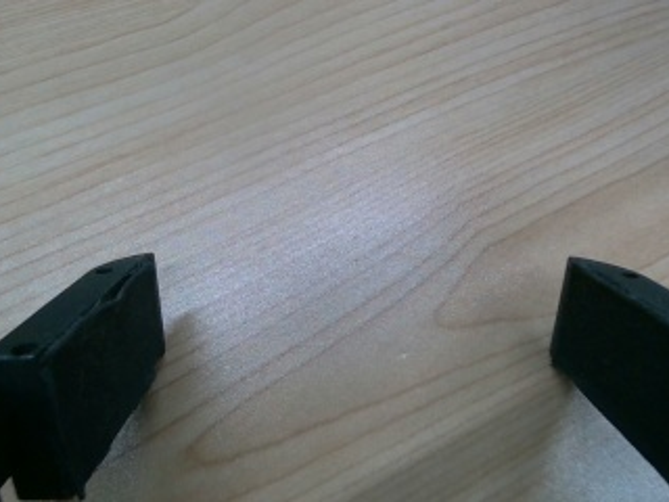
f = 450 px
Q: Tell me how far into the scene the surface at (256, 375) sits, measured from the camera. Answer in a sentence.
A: The surface at (256, 375) sits 0.096 metres from the camera.
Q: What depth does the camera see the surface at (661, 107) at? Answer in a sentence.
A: Measured from the camera, the surface at (661, 107) is 0.137 metres away.
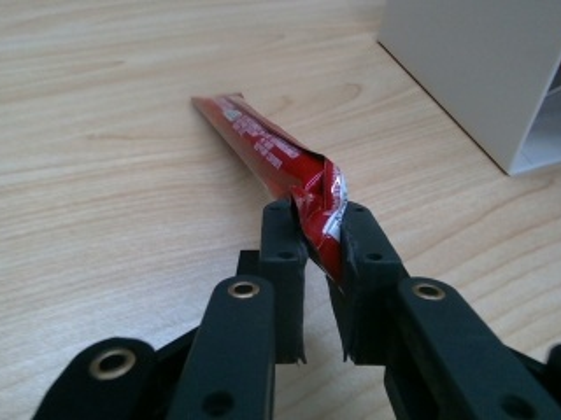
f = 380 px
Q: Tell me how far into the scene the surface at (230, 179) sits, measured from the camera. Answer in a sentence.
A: The surface at (230, 179) sits 0.158 metres from the camera.
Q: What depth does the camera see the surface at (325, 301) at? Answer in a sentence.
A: Measured from the camera, the surface at (325, 301) is 0.117 metres away.
